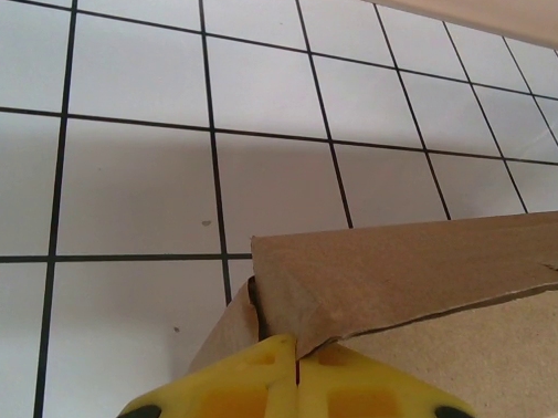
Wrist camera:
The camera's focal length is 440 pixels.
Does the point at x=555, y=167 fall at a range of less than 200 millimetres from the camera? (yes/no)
No
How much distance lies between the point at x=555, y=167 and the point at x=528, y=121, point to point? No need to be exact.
They're about 62 millimetres apart.
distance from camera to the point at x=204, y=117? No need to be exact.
Roughly 328 millimetres from the viewpoint.
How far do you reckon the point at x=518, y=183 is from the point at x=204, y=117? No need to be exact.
I get 313 millimetres.
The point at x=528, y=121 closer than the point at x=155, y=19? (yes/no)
No
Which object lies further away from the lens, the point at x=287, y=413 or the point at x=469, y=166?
I think the point at x=469, y=166.
